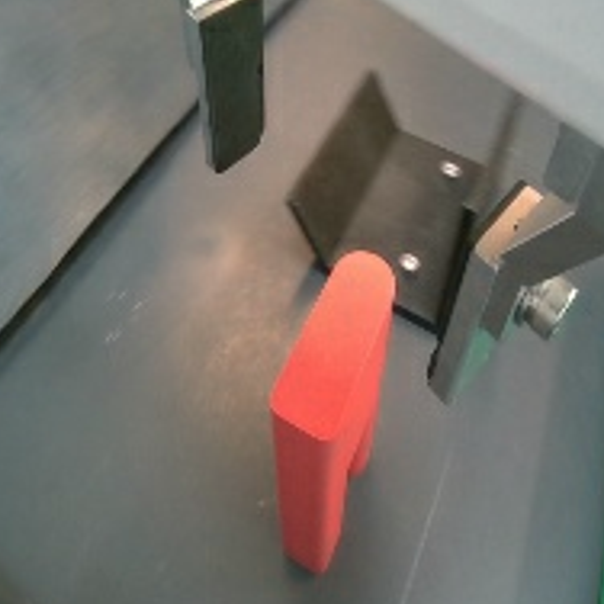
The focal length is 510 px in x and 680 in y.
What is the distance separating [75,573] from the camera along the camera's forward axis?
23.3 cm

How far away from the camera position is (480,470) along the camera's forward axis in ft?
0.846

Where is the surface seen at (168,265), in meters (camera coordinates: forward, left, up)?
(0.329, 0.087, 0.018)

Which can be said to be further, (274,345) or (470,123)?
(470,123)

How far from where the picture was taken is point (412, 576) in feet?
0.762

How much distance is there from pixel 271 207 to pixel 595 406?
0.723 ft

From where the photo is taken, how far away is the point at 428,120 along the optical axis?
15.76 inches

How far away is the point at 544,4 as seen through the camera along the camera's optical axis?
64 mm

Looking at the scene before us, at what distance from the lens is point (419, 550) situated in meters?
0.238

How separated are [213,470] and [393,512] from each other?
0.307ft

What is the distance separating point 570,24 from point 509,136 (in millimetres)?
259

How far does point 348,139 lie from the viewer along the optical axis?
0.341 m

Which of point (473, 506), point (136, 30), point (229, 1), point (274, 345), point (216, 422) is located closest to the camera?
point (229, 1)

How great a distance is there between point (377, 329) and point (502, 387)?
14.0 cm

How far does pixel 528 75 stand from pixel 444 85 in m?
0.382

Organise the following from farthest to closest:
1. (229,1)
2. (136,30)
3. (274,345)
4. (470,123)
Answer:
(470,123) > (136,30) > (274,345) > (229,1)

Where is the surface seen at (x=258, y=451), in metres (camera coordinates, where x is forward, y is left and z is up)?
(0.264, 0.023, -0.060)

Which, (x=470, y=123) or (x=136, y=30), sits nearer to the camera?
(x=136, y=30)

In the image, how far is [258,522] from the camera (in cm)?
24.5

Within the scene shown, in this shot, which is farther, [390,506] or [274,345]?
[274,345]

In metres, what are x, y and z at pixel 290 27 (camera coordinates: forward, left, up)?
(0.466, 0.010, 0.186)

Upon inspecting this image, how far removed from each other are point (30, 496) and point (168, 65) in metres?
0.250

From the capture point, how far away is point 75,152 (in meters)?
0.333
